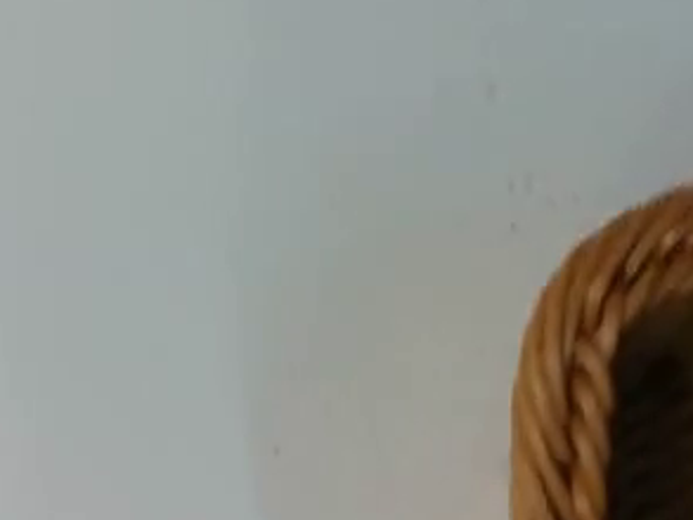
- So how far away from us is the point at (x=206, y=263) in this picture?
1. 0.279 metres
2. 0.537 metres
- 1. 0.279 metres
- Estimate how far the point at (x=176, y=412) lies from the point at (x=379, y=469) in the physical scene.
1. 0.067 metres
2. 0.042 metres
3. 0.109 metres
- 2. 0.042 metres
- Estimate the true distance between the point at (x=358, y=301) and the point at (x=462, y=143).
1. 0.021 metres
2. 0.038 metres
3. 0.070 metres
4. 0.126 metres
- 2. 0.038 metres
